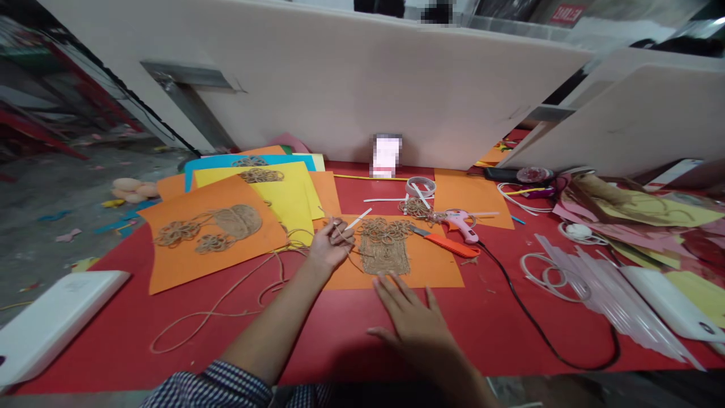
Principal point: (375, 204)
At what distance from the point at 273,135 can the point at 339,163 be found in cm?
20.8

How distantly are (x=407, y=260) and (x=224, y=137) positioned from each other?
0.66 m

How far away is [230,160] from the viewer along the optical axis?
430mm

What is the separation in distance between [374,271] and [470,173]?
564mm

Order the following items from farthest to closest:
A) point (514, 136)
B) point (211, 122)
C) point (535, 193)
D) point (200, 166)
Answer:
point (514, 136) → point (535, 193) → point (211, 122) → point (200, 166)

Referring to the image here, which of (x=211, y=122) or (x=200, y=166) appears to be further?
(x=211, y=122)

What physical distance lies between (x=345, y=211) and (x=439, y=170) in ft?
1.33

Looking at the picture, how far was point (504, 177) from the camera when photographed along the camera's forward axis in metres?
0.60

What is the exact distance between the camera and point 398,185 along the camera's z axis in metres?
0.54

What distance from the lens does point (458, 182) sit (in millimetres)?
595

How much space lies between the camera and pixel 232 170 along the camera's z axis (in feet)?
1.33

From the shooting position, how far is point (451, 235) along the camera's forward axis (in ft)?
1.40

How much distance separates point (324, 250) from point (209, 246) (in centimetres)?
22.2

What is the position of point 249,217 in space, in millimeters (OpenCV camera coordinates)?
(-264, 36, 371)

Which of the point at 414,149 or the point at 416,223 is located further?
the point at 414,149

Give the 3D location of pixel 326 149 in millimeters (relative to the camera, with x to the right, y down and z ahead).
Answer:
(-155, -226, 548)

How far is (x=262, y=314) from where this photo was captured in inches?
9.52

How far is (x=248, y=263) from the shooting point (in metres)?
0.33

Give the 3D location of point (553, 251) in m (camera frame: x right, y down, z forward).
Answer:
(0.424, 0.146, 0.424)

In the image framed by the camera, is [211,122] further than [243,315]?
Yes

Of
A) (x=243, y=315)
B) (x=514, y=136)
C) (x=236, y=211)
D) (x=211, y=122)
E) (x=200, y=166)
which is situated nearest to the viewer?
(x=243, y=315)

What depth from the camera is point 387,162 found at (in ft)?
1.83

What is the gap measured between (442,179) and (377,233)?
357 millimetres
